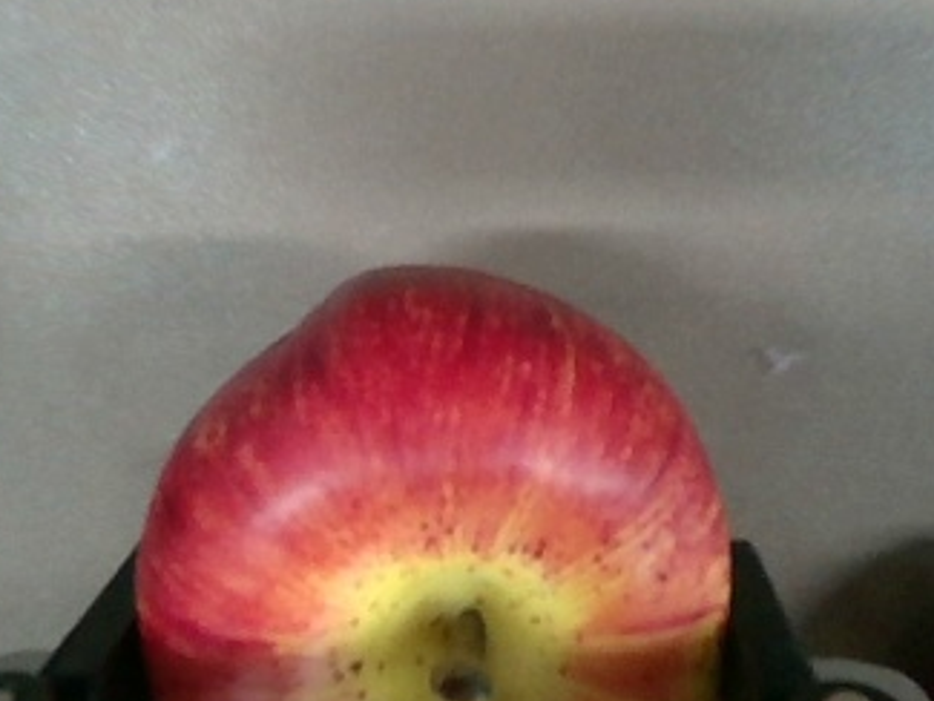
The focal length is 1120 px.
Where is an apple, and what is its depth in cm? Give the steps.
Location: (435, 553)
Endpoints: (139, 571), (728, 571)
Span in pixels = 728 - 139 = 589 px
Actual span ≈ 6.7 cm
Distance = focal length · actual span / span in pixels = 1120 · 6.7 / 589 = 12.7 cm
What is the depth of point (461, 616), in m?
0.124
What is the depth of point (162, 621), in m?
0.123
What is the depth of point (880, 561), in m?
0.203
